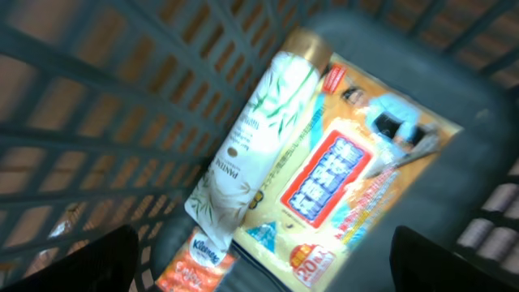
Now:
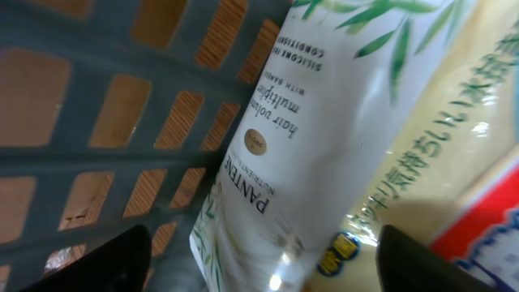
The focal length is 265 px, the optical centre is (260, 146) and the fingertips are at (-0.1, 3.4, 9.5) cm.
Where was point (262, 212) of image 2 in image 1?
[235, 178]
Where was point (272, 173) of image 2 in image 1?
[239, 163]
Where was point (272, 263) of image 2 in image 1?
[239, 196]
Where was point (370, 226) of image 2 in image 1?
[268, 186]
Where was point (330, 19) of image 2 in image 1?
[261, 113]
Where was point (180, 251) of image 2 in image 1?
[177, 213]
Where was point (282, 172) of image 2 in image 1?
[243, 163]
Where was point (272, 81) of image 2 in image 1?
[240, 130]
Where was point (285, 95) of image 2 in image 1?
[245, 136]
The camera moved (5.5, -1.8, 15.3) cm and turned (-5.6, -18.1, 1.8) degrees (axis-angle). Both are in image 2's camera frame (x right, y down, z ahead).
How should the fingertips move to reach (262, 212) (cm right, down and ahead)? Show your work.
Match in image 1: (235, 178)
Lens distortion: small
Without the rotation = (235, 178) rotated by (5.6, 18.1, -1.8) degrees = (320, 152)
Disparity in y = 152 - 212 = -60 px
Pixels from centre = 152 - 146 = 6 px
Depth = (focal length × move down - pixels from centre × move ahead) / disparity = (265 × (-1.8) - 6 × 15.3) / (-60) = (-477 - 91.8) / (-60) = -568.8 / (-60) = 9.5 cm
Right of the camera = (x - centre x) × depth / focal length = (262 - 260) × 9.5 / 265 = 0.1 cm
Down from the camera = (y - centre y) × depth / focal length = (212 - 146) × 9.5 / 265 = 2.4 cm
Offset = (right, down, depth) - fingertips = (0.1, 2.4, 9.5) - (-0.1, 3.4, 9.5) = (0.2, -1.0, 0.0) cm
Between the fingers? yes
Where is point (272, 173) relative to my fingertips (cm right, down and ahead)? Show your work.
Match in image 1: (239, 163)
Lens distortion: small
Without the rotation = (239, 163) rotated by (5.6, 18.1, -1.8) degrees = (324, 136)
Disparity in x = 324 - 272 = 52 px
Pixels from centre = 324 - 260 = 64 px
Depth = (focal length × move right - pixels from centre × move ahead) / disparity = (265 × 5.5 - 64 × 15.3) / 52 = (1457.5 - 979.2) / 52 = 478.3 / 52 = 9.2 cm
Right of the camera = (x - centre x) × depth / focal length = (272 - 260) × 9.2 / 265 = 0.4 cm
Down from the camera = (y - centre y) × depth / focal length = (173 - 146) × 9.2 / 265 = 0.9 cm
Offset = (right, down, depth) - fingertips = (0.4, 0.9, 9.2) - (-0.1, 3.4, 9.5) = (0.5, -2.5, -0.3) cm
Between the fingers? no
